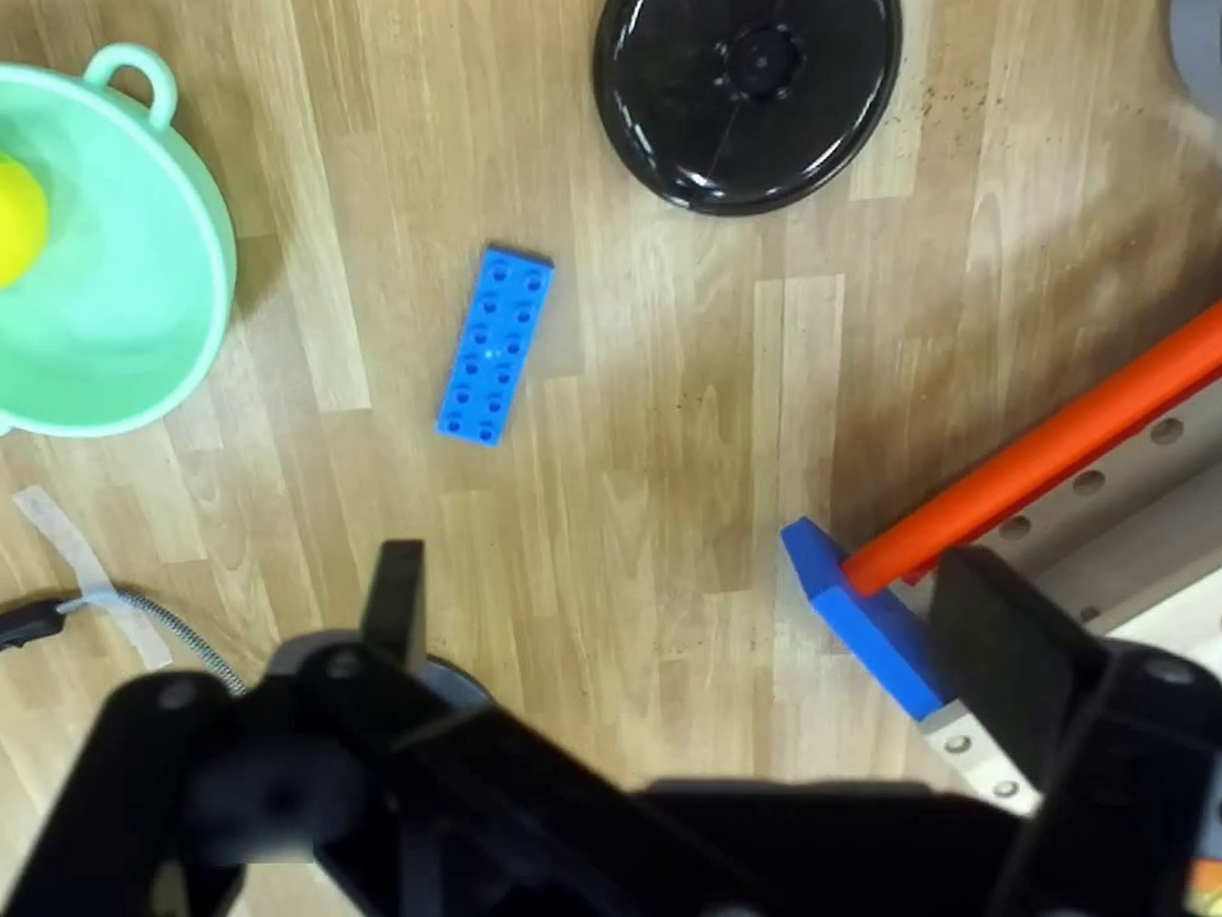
In reality, the blue brick at [495, 345] is 3.3 cm wide.
End to end, the blue brick at [495, 345] spans about 9.8 cm.
The depth of the blue brick at [495, 345] is 44.1 cm.
